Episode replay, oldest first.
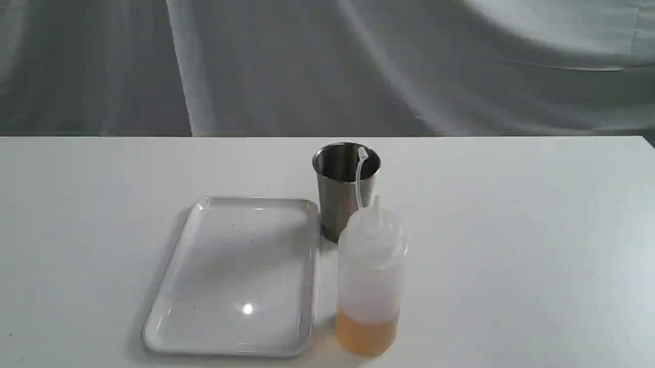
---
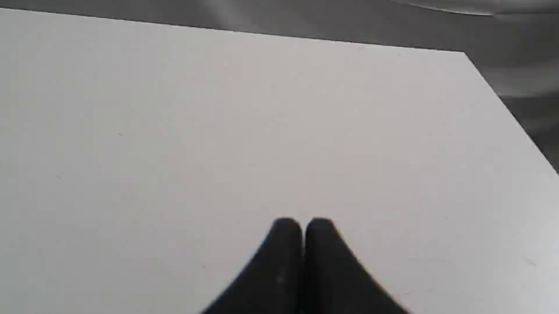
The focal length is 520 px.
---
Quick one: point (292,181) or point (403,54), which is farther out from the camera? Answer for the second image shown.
Point (403,54)
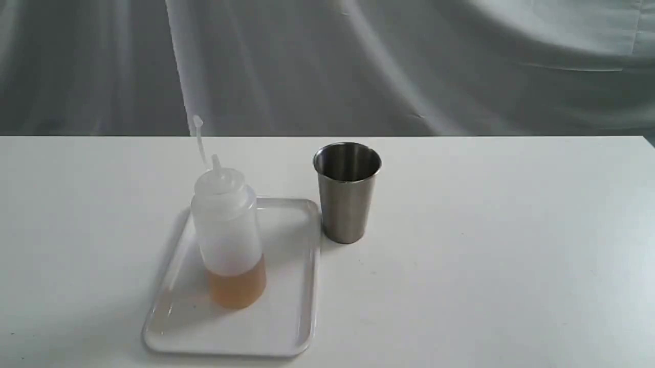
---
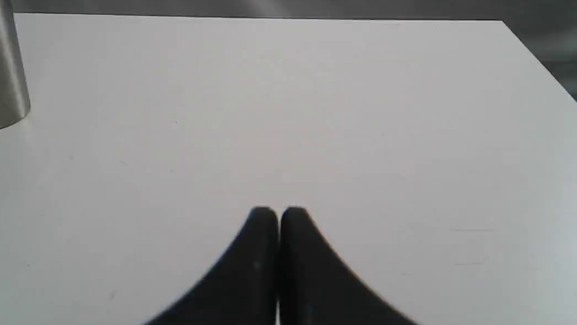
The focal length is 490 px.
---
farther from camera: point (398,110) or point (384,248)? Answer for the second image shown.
Point (398,110)
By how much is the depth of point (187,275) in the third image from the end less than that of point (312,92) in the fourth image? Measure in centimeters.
18.6 cm
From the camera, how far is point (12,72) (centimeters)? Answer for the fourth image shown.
42.7 cm
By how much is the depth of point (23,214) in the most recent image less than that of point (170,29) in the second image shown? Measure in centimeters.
31.1 cm
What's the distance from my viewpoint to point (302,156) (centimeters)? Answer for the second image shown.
47.5 cm
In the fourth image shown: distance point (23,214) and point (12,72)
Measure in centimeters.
14.7 cm
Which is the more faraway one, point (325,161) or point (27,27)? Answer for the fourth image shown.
Point (27,27)
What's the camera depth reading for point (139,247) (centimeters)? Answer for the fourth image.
33.8 cm
